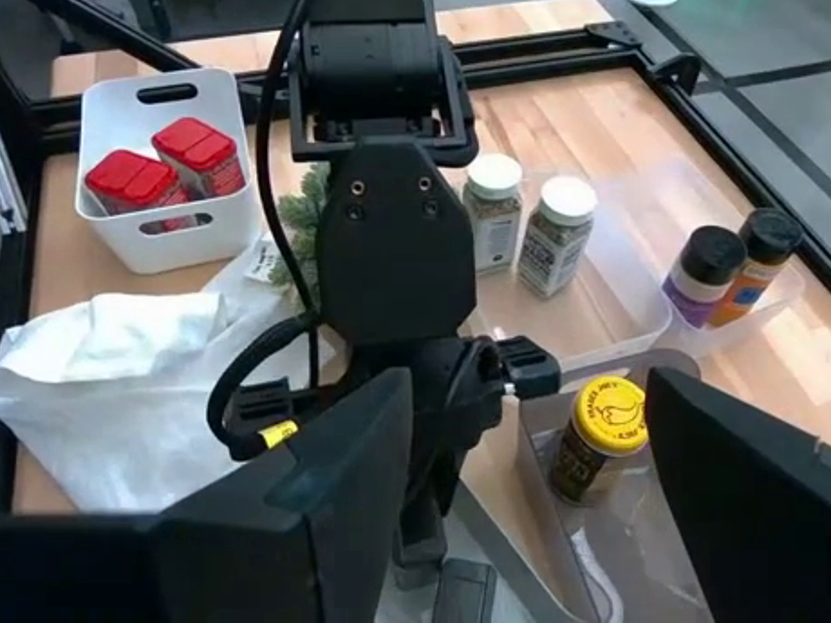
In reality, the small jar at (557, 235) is 2.0 in wide.
